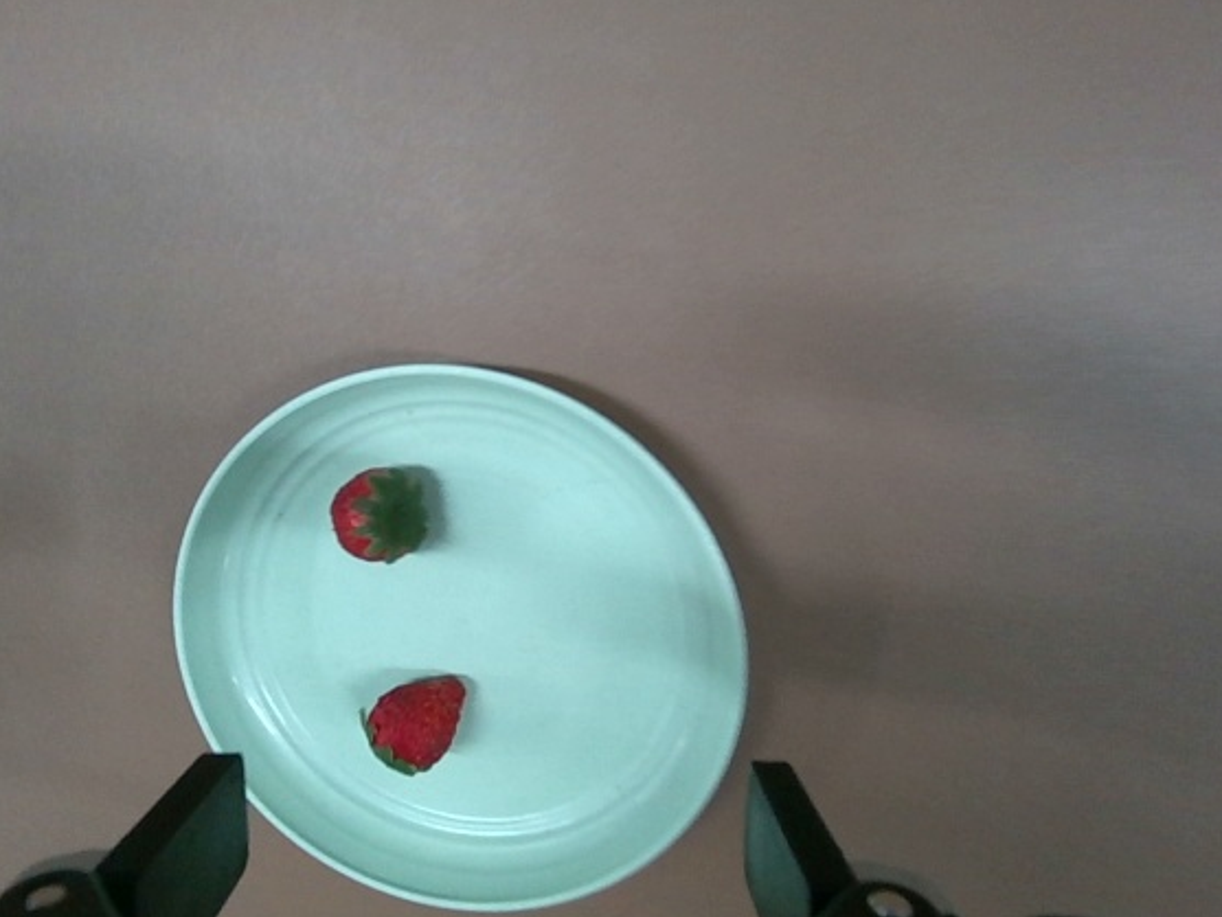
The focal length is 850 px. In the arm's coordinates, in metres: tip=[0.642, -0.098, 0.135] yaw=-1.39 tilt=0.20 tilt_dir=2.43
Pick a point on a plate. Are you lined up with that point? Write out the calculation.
Plate: at (571, 586)
Going straight down, the gripper lands at: (581, 588)
Gap right in the picture ≈ -0.003 m
Gap up in the picture ≈ 0.001 m
Picture right, in the arm's axes = (cos(yaw), sin(yaw)) = (cos(-1.39), sin(-1.39)) = (0.180, -0.984)
Picture up, in the arm's axes = (-sin(yaw), cos(yaw)) = (0.984, 0.180)
Move = gap right · picture right + gap up · picture up = -0.003 · (0.180, -0.984) + 0.001 · (0.984, 0.180) = (0.000, 0.003) m
Goal = tip + move = (0.642, -0.098) + (0.000, 0.003) = (0.642, -0.095) m
Length of the move = √(0.000² + 0.003²) = 0.003 m
Lined up (within 0.02 m)? 0.003 < 0.02, so yes
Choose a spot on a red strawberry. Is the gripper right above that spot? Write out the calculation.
Red strawberry: at (409, 729)
Going straight down, the gripper lands at: (581, 588)
Gap right in the picture ≈ -0.056 m
Gap up in the picture ≈ -0.046 m
Picture right, in the arm's axes = (cos(yaw), sin(yaw)) = (cos(-1.39), sin(-1.39)) = (0.180, -0.984)
Picture up, in the arm's axes = (-sin(yaw), cos(yaw)) = (0.984, 0.180)
Move = gap right · picture right + gap up · picture up = -0.056 · (0.180, -0.984) + (-0.046) · (0.984, 0.180) = (-0.055, 0.047) m
Goal = tip + move = (0.642, -0.098) + (-0.055, 0.047) = (0.587, -0.051) m
Length of the move = √((-0.055)² + 0.047²) = 0.072 m
Lined up (within 0.02 m)? 0.072 ≥ 0.02, so no
